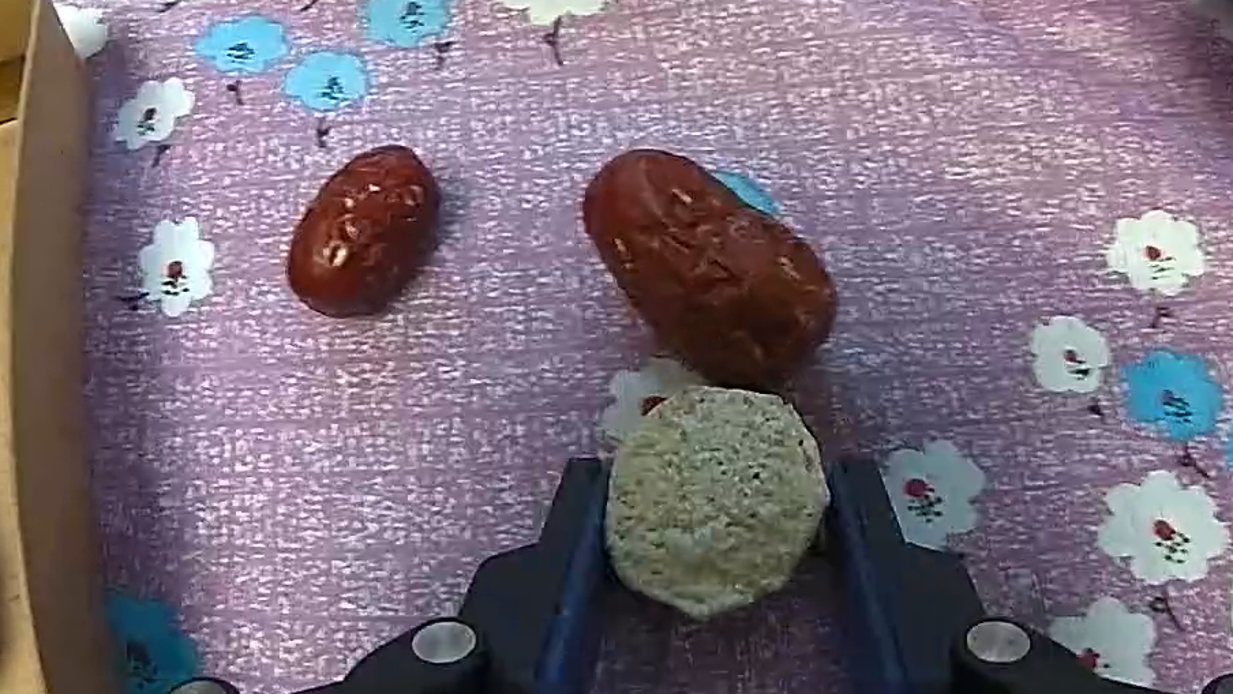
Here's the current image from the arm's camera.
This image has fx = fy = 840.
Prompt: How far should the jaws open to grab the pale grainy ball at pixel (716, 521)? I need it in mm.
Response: 29 millimetres

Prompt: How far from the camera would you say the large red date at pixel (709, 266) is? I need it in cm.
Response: 12.3 centimetres

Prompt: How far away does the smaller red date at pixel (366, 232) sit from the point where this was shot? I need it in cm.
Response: 12.7 centimetres

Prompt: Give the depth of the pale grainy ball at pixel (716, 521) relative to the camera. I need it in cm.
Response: 10.5 centimetres

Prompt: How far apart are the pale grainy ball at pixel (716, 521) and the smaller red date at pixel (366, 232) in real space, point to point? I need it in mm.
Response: 71 millimetres

